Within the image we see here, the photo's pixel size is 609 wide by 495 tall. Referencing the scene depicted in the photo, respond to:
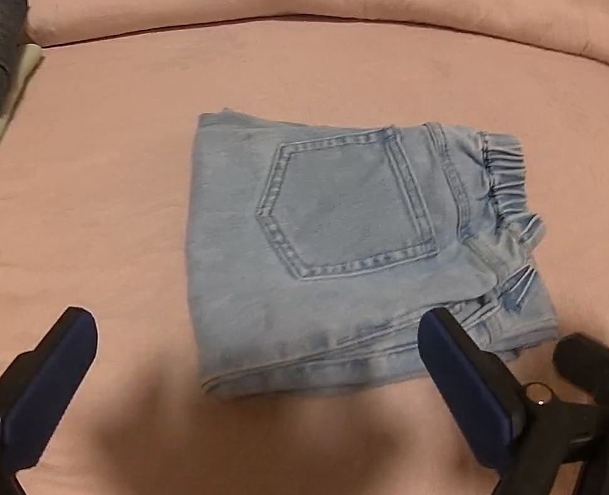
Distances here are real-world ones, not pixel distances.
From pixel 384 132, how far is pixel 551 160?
187 millimetres

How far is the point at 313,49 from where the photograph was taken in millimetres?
350

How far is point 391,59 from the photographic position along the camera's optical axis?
35.0 cm

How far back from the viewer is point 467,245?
20.3 centimetres

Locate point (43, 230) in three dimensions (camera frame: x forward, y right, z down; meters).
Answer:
(0.216, -0.172, -0.007)

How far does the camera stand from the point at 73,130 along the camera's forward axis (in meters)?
0.270

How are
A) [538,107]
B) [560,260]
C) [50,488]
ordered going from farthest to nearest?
[538,107] → [560,260] → [50,488]

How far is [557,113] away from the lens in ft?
1.096

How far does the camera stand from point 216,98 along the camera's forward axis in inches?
11.79

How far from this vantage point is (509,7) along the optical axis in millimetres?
376

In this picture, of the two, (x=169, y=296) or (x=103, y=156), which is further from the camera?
(x=103, y=156)

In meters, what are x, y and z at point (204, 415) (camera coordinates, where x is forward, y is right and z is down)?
(0.170, -0.046, 0.082)

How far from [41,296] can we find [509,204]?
0.284 metres

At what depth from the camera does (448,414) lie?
0.178 m

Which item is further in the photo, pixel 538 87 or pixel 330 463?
pixel 538 87

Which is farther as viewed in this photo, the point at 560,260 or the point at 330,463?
the point at 560,260

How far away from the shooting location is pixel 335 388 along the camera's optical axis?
0.183m

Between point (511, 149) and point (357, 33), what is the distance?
246 millimetres

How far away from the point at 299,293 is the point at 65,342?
12.8cm

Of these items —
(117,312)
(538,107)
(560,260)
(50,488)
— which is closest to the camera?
(50,488)

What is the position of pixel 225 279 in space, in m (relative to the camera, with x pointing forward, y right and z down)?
(0.199, -0.041, 0.017)

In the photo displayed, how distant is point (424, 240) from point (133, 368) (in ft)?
0.553

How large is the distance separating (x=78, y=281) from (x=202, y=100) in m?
0.180
